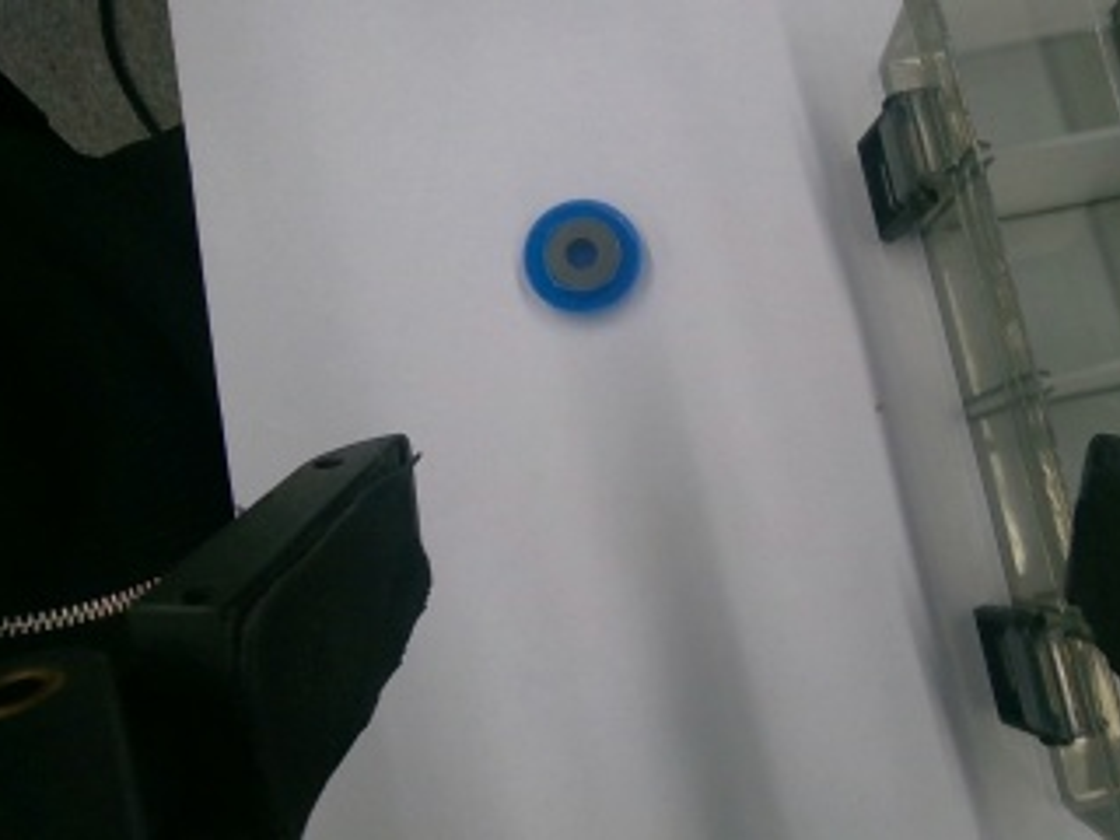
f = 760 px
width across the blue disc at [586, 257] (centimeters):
3
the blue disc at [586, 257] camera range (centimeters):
19
